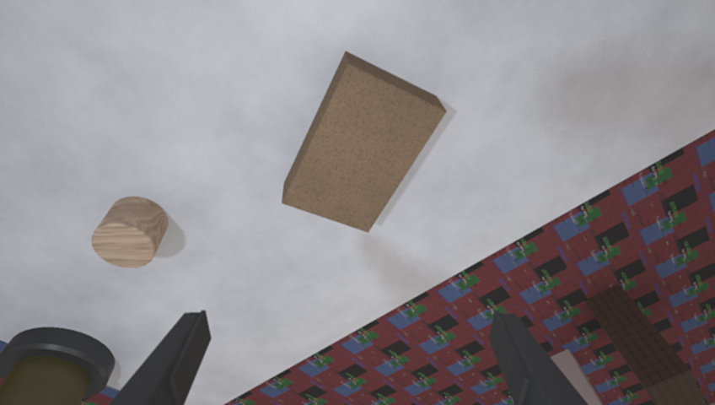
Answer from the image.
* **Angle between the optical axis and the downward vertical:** 36°
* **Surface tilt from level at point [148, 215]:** 90°
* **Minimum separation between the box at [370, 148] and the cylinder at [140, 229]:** 9.1 centimeters
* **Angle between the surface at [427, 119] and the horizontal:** 0°
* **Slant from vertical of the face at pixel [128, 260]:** 90°
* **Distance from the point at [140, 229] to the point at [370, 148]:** 16.1 centimeters
